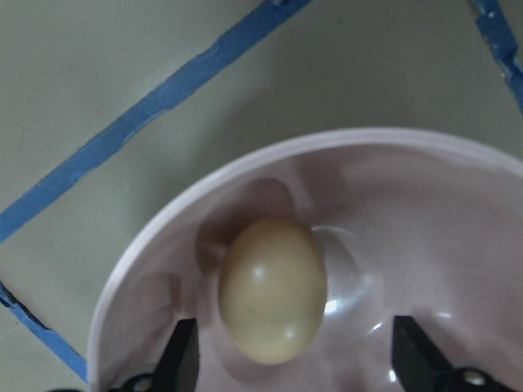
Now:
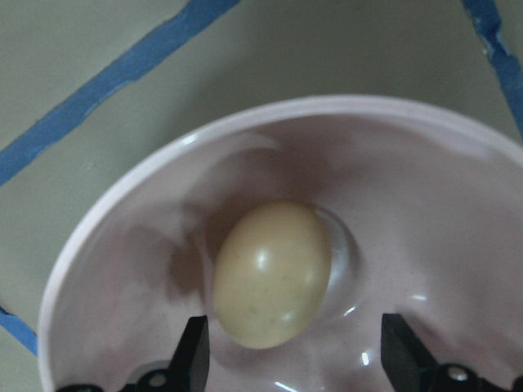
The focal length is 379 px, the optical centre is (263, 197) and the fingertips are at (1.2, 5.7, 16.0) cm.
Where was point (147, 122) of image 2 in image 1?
[180, 148]
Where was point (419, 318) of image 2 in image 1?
[441, 329]
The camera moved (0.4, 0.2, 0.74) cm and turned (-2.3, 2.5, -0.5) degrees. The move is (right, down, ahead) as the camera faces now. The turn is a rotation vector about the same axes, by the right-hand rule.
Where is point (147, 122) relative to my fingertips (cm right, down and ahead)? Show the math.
Match in image 1: (180, 148)
Lens distortion: small
With the camera's turn undone = (180, 148) rotated by (2.3, -2.5, 0.5) degrees = (162, 131)
Disparity in x = 162 − 147 = 15 px
Pixels from centre = 162 − 263 = -101 px
Depth = (focal length × move right − pixels from centre × move ahead) / disparity = (379 × 0.4 − (-101) × 0.74) / 15 = (151.6 − (-74.74)) / 15 = 226.34 / 15 = 15.1 cm
Right of the camera = (x − centre x) × depth / focal length = (147 − 263) × 15.1 / 379 = -4.6 cm
Down from the camera = (y − centre y) × depth / focal length = (122 − 197) × 15.1 / 379 = -3.0 cm
From the fingertips = (right, down, depth) − fingertips = (-4.6, -3.0, 15.1) − (1.2, 5.7, 16.0) = (-5.8, -8.7, -0.9) cm
Is that point where the fingertips would close? no
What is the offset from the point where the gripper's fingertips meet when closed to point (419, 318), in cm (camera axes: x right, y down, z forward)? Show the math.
Match in image 1: (441, 329)
Lens distortion: small
With the camera's turn undone = (441, 329) rotated by (2.3, -2.5, 0.5) degrees = (418, 311)
Disparity in y = 311 − 318 = -7 px, too small to triangulate
Estimated depth ≈ 16.1 cm
Right of the camera = (x − centre x) × depth / focal length = (419 − 263) × 16.1 / 379 = 6.6 cm
Down from the camera = (y − centre y) × depth / focal length = (318 − 197) × 16.1 / 379 = 5.1 cm
From the fingertips = (right, down, depth) − fingertips = (6.6, 5.1, 16.1) − (1.2, 5.7, 16.0) = (5.4, -0.6, 0.1) cm
Is that point where the fingertips would close? no
